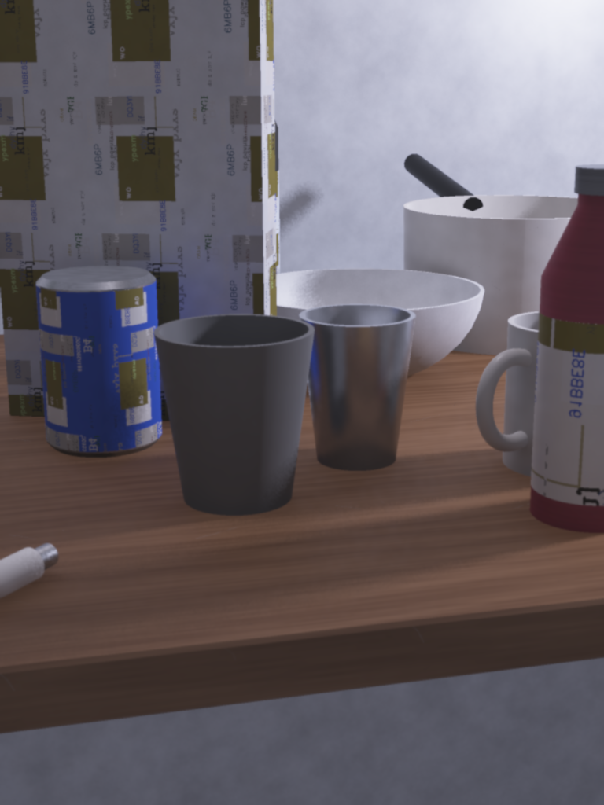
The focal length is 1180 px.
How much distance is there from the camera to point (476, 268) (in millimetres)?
986

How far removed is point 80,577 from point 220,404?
116mm

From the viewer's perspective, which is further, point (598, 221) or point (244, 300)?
point (244, 300)

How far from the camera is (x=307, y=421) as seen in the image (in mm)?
811

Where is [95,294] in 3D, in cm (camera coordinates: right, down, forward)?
(-12.3, -6.5, 70.6)

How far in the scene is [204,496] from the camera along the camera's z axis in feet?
2.096

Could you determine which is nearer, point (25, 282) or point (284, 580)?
point (284, 580)

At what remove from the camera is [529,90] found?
4.658 feet

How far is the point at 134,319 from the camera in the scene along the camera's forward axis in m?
0.721

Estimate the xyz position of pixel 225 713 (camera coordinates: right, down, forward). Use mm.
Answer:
(-100, 405, 1542)

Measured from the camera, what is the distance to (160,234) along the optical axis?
78.0cm

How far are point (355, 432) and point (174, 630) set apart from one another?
8.88 inches

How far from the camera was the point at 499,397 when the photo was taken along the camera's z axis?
2.851 feet

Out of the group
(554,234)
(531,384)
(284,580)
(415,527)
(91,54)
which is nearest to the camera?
(284,580)

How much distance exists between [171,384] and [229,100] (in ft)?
0.727

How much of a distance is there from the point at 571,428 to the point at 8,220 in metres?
0.407

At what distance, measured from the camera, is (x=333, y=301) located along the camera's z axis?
102.2cm

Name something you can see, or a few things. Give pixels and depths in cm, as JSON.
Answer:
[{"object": "plug", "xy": [25, 567], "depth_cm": 54.4}, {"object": "cup", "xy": [358, 382], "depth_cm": 68.8}]
